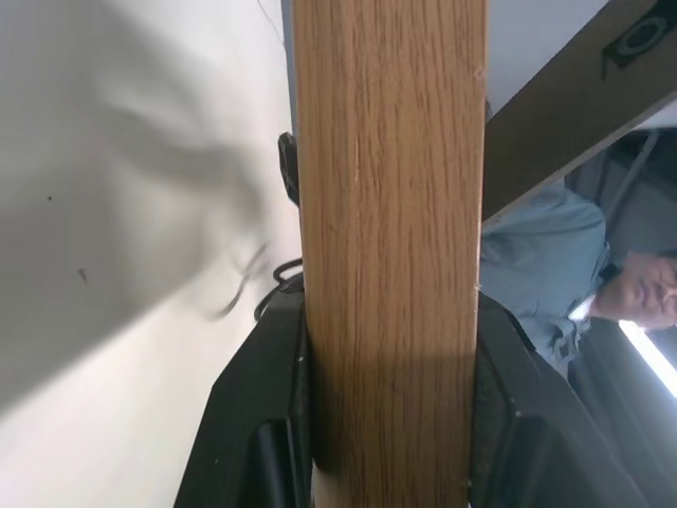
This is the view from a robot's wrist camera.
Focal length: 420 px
Quick one: depth of the surface at column 424, row 74? Roughly is fine.
Around 63mm

How far back from the lens is the surface at column 398, row 273? Roughly is fine.
Around 65mm

Is the surface at column 430, row 445 nearer than 200mm to the camera or not? Write 1 for yes and 0 for no.
1

So how far away from us is the surface at column 289, row 377 in this picture? Roughly is fine.
Around 63mm

Check whether the distance from the camera to the surface at column 353, row 327 exceeds 30mm. Write 1 for yes and 0 for no.
1

